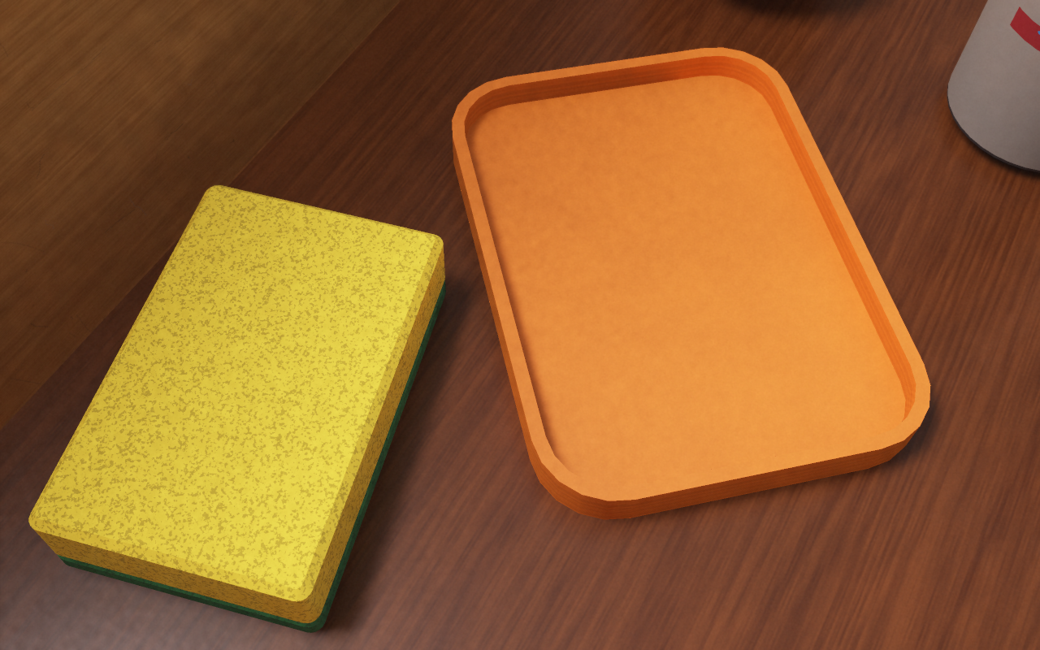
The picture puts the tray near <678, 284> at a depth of 0.30 metres.
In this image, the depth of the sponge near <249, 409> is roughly 0.25 metres.
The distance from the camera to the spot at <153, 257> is 0.43 metres.
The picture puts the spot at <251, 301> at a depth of 0.27 metres.
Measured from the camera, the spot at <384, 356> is 0.26 metres away.
